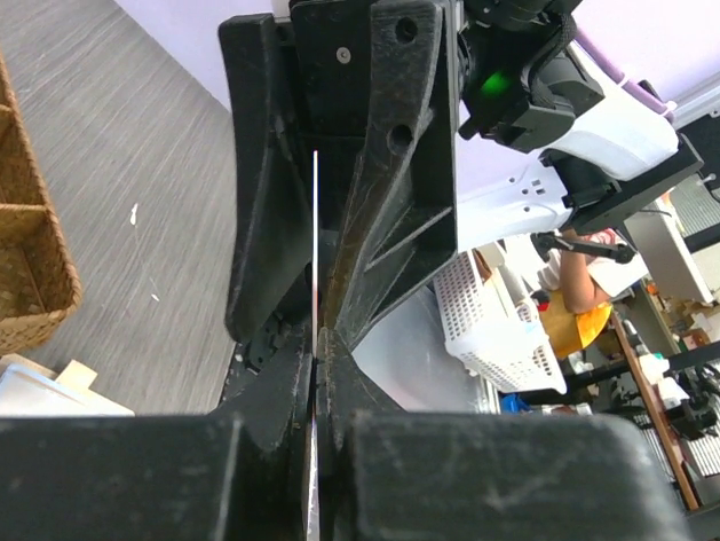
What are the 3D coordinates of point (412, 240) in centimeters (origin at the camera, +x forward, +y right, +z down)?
(20.4, 2.1, -1.2)

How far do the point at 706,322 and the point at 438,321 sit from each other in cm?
549.9

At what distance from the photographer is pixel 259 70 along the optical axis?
17.9 cm

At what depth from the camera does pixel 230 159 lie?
0.646 m

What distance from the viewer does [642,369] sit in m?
2.804

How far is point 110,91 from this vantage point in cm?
52.4

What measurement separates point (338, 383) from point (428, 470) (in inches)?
2.55

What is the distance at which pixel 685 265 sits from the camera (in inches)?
37.35

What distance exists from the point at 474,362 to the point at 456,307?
0.100 meters

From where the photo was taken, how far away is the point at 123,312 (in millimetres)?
412

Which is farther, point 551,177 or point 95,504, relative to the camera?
point 551,177

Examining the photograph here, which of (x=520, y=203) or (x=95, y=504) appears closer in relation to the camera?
(x=95, y=504)

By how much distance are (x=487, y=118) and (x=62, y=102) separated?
41.2 cm

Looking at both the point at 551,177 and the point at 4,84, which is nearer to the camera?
the point at 4,84

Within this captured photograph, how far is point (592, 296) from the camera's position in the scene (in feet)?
5.328

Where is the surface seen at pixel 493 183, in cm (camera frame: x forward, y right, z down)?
(51.3, 13.4, -8.7)

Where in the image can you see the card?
(314, 227)

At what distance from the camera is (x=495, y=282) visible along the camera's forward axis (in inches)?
35.36
